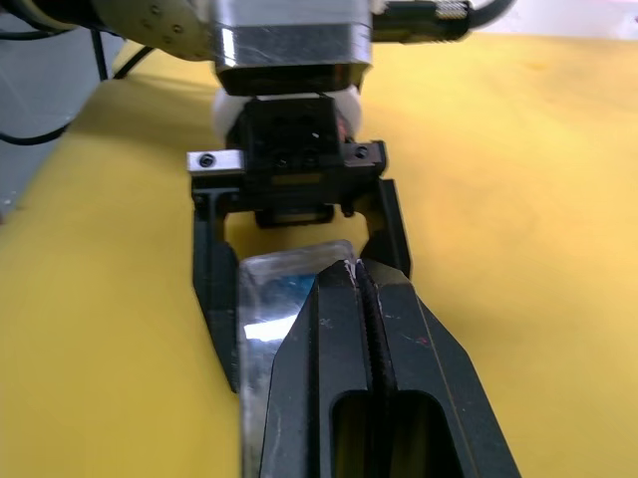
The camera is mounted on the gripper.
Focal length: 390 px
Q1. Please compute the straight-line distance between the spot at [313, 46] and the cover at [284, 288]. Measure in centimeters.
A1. 6.8 centimeters

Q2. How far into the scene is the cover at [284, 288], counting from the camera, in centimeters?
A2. 12.2 centimeters

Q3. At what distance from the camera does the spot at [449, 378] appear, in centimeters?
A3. 6.2 centimeters

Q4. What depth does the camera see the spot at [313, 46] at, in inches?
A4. 3.7 inches

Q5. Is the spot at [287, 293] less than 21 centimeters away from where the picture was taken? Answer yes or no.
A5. yes

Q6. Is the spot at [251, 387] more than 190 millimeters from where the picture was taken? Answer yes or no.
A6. no

